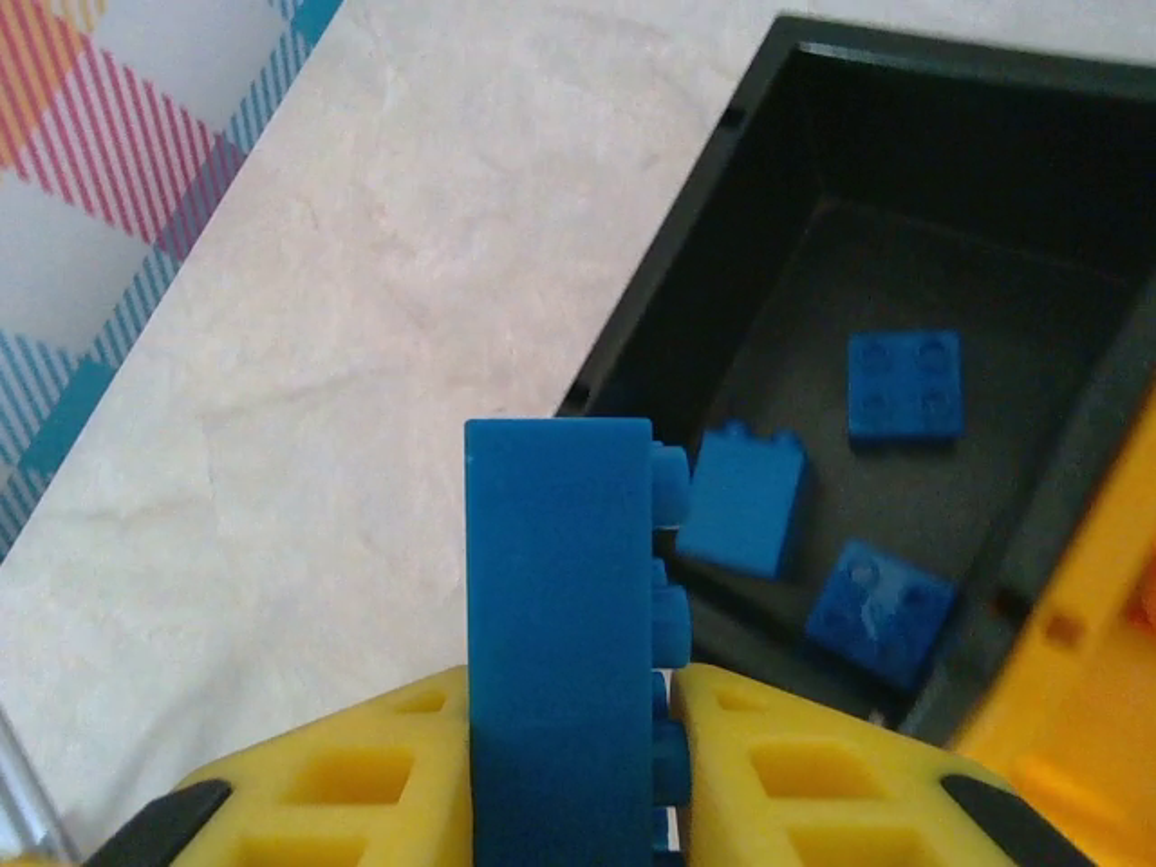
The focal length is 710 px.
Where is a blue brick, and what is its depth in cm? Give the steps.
Location: (748, 483)
Opposite edges: (727, 567), (760, 439)
Size in pixels = sqrt((760 - 727)^2 + (567 - 439)^2) = 132 px
Actual size: about 4.0 cm
Depth = focal length * actual size / size in pixels = 710 * 4.0 / 132 = 21.5 cm
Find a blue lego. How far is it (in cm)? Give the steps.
Location: (880, 609)
Opposite edges: (856, 661), (905, 564)
Size in pixels = sqrt((905 - 856)^2 + (661 - 564)^2) = 109 px
Actual size: about 3.1 cm
Depth = focal length * actual size / size in pixels = 710 * 3.1 / 109 = 20.2 cm
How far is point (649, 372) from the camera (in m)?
0.21
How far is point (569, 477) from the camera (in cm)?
7.3
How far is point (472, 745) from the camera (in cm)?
7.3
